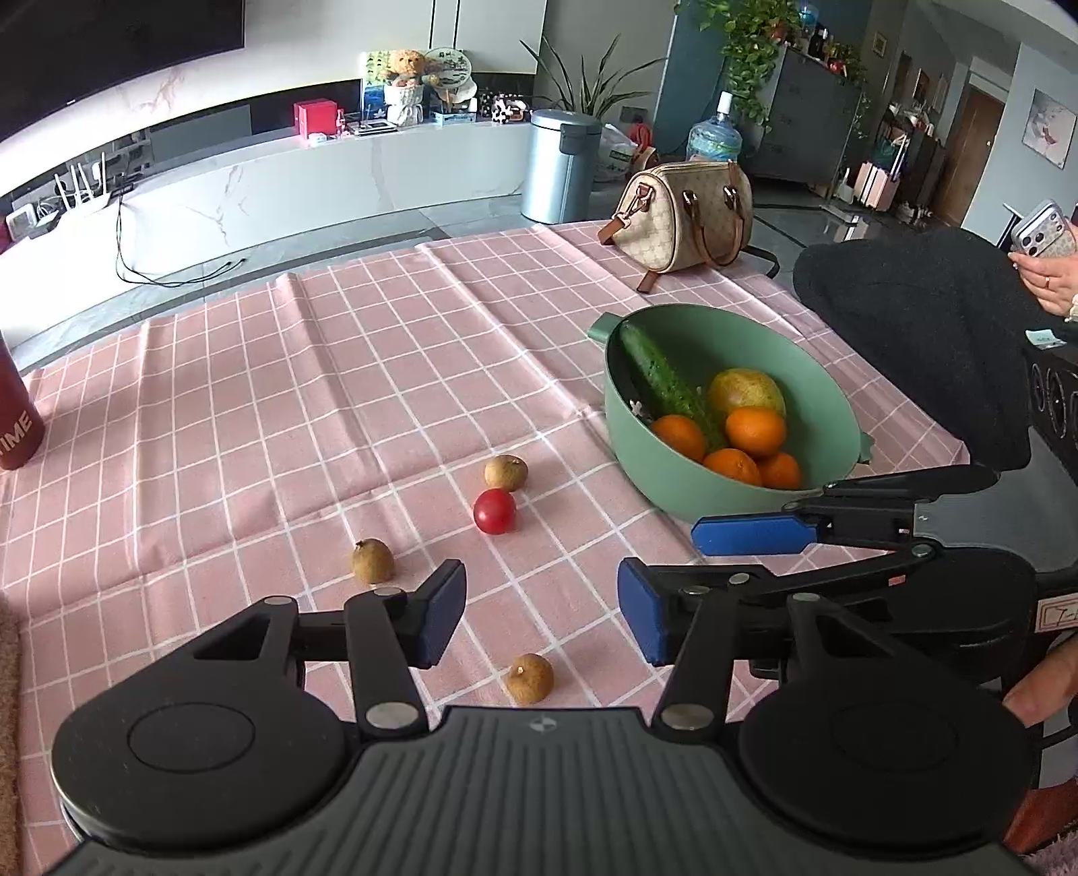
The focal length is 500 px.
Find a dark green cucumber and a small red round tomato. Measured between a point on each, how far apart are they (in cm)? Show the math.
Dark green cucumber: at (675, 397), depth ≈ 32.7 cm
Small red round tomato: at (496, 509), depth ≈ 29.9 cm
Offset in the image plane ≈ 13.6 cm
Depth offset = 32.7 - 29.9 = 2.8 cm
Distance = sqrt(offset in the image plane^2 + depth offset^2) = sqrt(13.6^2 + 2.8^2) = 13.9 cm
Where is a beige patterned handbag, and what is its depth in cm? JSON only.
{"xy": [686, 214], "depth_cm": 53.8}
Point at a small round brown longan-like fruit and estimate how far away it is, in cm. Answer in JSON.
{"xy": [529, 682], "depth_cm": 23.0}
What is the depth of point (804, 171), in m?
2.577
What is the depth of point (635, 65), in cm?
184.5
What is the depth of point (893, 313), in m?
0.484
